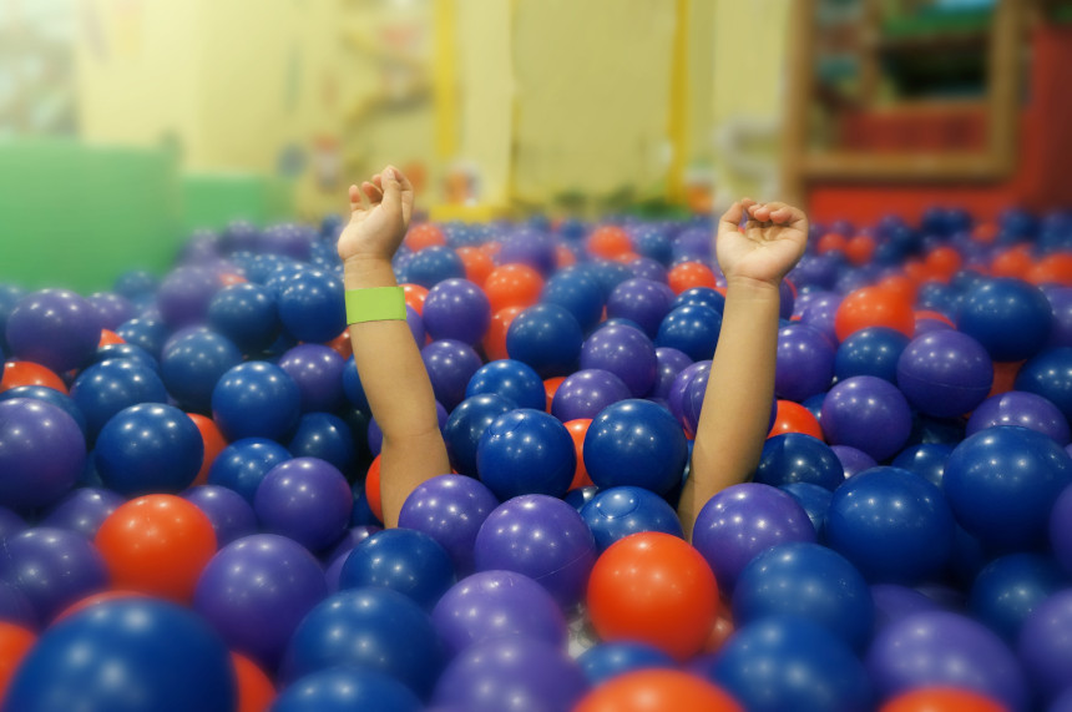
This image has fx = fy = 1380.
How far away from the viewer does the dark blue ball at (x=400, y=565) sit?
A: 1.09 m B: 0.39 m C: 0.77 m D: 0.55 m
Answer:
C: 0.77 m
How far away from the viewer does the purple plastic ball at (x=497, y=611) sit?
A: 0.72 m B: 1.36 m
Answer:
A: 0.72 m
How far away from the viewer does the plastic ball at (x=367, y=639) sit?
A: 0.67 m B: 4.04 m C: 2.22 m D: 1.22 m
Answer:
A: 0.67 m
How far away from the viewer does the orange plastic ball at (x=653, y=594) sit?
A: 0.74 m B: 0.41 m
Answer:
A: 0.74 m
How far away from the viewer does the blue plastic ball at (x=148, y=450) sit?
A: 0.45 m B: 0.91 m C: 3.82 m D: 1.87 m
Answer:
B: 0.91 m
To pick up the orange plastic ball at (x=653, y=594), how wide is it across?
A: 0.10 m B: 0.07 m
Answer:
B: 0.07 m
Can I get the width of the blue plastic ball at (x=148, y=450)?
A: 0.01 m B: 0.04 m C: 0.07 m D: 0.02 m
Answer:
C: 0.07 m
